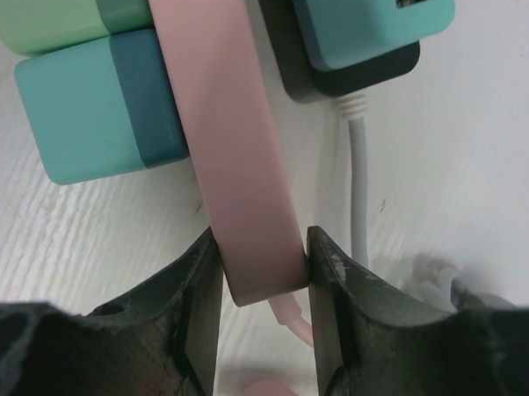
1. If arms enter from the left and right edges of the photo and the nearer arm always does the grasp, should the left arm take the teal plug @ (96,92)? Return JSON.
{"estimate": "yes"}
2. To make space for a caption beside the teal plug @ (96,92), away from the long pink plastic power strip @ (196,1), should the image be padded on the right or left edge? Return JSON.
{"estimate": "left"}
